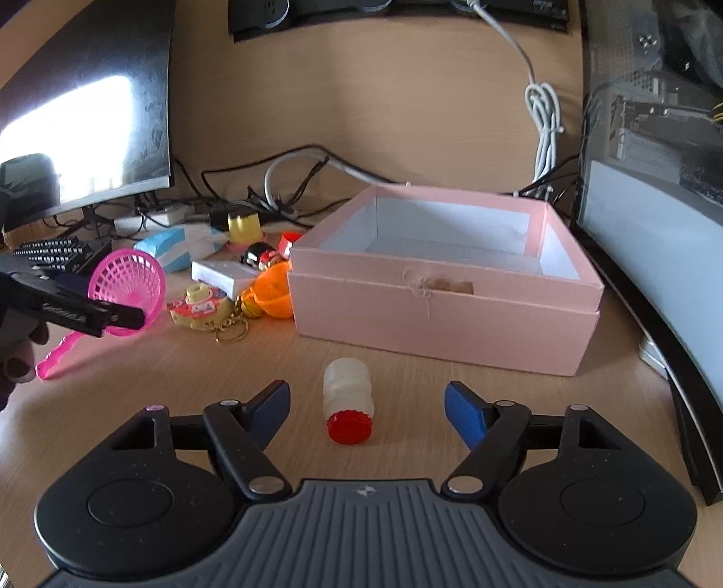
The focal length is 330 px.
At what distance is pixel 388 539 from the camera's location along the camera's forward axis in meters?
0.041

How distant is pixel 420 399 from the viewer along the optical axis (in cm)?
18.9

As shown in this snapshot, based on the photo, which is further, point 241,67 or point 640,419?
point 241,67

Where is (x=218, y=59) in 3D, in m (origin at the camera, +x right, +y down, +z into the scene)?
(-0.235, -0.403, 0.402)

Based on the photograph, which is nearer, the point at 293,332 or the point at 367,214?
the point at 293,332

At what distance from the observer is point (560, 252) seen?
0.819ft

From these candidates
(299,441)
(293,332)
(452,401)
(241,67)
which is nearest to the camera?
(452,401)

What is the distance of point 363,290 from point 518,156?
347mm

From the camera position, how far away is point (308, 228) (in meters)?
0.428

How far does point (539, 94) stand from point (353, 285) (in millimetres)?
371

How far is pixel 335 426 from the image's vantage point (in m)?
0.154

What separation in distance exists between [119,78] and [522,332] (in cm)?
61.5

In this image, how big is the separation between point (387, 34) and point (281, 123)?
8.22 inches

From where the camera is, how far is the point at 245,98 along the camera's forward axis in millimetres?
434

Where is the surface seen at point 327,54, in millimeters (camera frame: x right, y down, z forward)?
(-50, -359, 378)

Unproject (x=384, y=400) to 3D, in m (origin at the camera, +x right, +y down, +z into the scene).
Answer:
(0.013, 0.055, 0.190)

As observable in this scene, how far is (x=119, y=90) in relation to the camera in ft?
1.092

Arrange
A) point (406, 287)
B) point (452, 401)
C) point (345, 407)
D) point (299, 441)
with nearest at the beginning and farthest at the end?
point (452, 401), point (345, 407), point (299, 441), point (406, 287)

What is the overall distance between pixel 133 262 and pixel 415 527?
0.984 feet

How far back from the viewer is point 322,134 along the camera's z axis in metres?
0.445

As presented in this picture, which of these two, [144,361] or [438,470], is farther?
[144,361]

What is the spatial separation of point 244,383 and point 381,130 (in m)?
0.385

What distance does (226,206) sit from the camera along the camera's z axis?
0.459 meters
